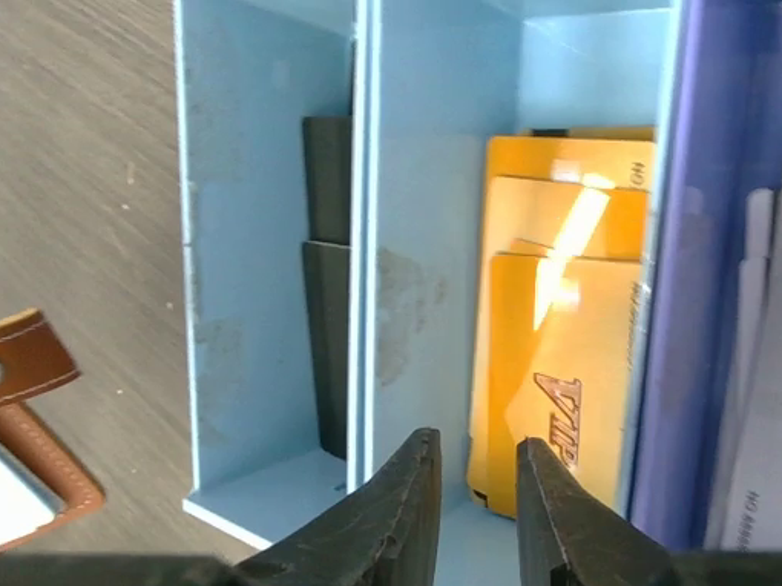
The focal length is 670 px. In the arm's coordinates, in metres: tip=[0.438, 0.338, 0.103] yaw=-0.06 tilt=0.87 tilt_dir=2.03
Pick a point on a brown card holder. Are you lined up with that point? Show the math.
Brown card holder: pixel (19, 358)
Spot straight below the gripper: (575, 399)
Error right in the picture ≈ -0.122 m
Error up in the picture ≈ 0.015 m
Picture right, in the arm's axes = (cos(yaw), sin(yaw)) = (cos(-0.06), sin(-0.06)) = (0.998, -0.060)
Picture up, in the arm's axes = (-sin(yaw), cos(yaw)) = (0.060, 0.998)
Move = error right × picture right + error up × picture up = -0.122 × (0.998, -0.060) + 0.015 × (0.060, 0.998) = (-0.121, 0.022) m
Goal = tip + move = (0.438, 0.338) + (-0.121, 0.022) = (0.317, 0.360) m
Length of the move = √((-0.121)² + 0.022²) = 0.123 m
Lined up (within 0.02 m)? 0.123 ≥ 0.02, so no
